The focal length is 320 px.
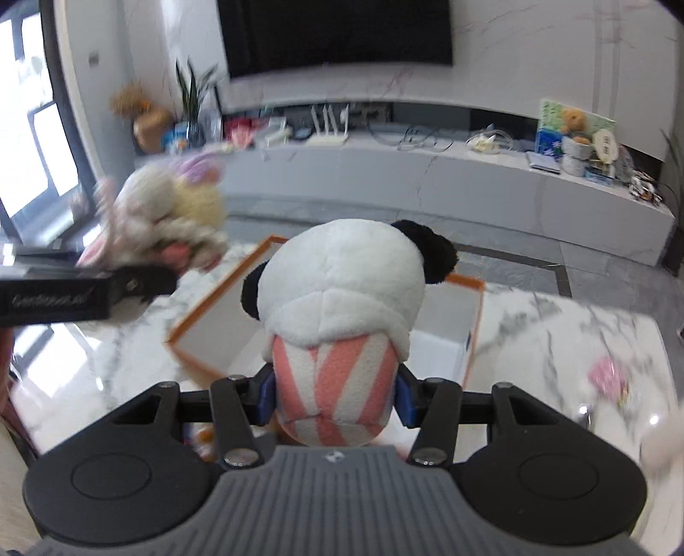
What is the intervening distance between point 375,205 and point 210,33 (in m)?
1.42

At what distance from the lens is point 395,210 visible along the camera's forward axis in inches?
53.14

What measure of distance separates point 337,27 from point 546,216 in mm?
1200

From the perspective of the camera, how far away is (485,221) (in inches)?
48.10

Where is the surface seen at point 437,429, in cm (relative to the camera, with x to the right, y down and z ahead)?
(2.3, 3.3, 6.7)

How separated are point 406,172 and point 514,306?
964 mm

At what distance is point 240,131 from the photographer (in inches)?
59.07

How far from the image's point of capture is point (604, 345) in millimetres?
337

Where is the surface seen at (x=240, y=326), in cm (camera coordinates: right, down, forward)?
(-13.4, 5.2, 40.3)

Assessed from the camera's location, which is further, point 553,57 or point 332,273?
point 553,57

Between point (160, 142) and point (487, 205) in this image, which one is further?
point (160, 142)

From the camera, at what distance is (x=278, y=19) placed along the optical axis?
3.477 feet

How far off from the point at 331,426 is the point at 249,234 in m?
1.34

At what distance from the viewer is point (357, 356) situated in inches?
3.93

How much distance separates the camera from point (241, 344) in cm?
39.1

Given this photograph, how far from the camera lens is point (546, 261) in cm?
101.5

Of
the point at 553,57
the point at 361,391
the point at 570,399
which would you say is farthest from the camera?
the point at 553,57

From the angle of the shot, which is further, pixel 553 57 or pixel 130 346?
pixel 553 57

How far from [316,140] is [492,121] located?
824 mm

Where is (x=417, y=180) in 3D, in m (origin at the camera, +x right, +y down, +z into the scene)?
(0.316, -0.448, 1.241)

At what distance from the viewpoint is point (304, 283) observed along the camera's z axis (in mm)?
105

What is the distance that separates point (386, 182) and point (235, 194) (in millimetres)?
877

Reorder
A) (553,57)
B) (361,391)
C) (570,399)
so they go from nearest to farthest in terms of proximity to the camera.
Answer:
(361,391)
(570,399)
(553,57)
